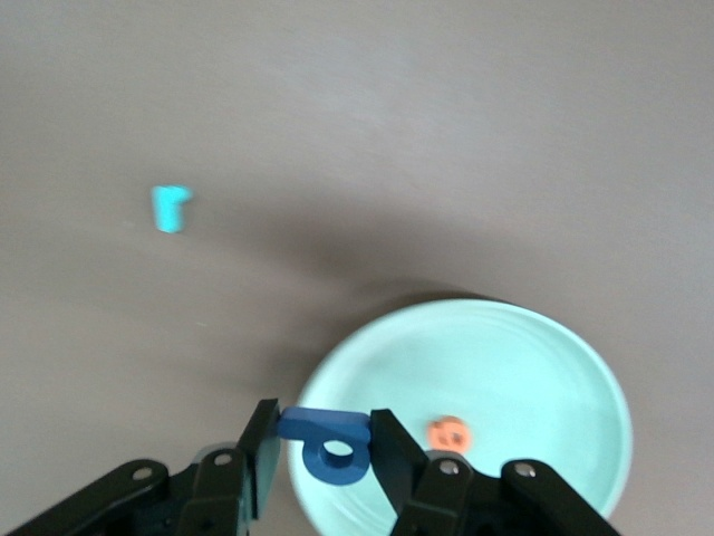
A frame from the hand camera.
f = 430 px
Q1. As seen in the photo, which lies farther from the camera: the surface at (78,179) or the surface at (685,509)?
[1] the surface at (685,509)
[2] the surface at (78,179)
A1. 1

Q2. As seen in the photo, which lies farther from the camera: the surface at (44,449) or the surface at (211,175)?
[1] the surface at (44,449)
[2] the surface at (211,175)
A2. 1

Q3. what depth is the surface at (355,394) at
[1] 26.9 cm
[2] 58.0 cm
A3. 1

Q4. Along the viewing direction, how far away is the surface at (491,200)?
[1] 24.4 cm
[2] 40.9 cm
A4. 1

